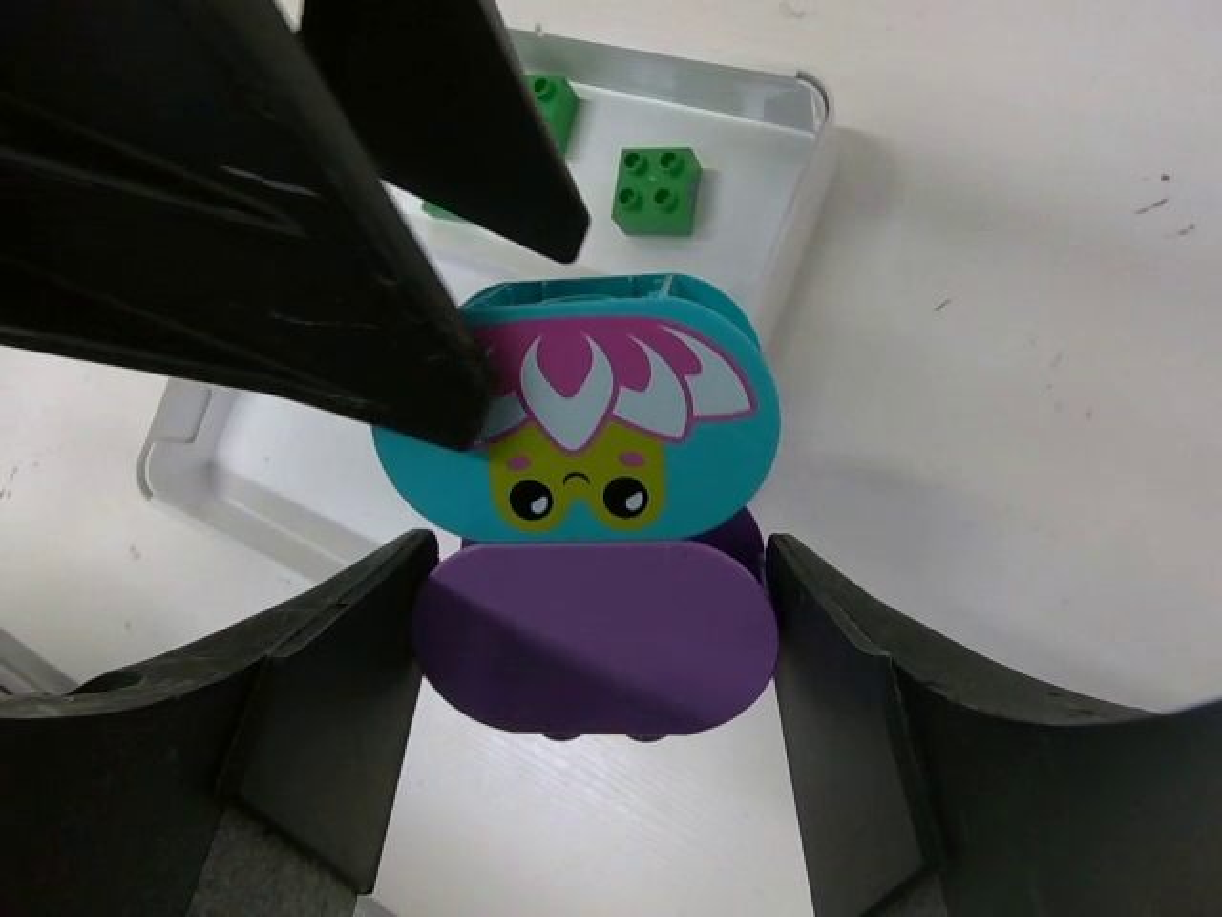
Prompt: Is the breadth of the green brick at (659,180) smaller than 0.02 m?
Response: No.

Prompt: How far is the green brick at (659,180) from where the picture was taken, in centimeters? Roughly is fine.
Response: 32 cm.

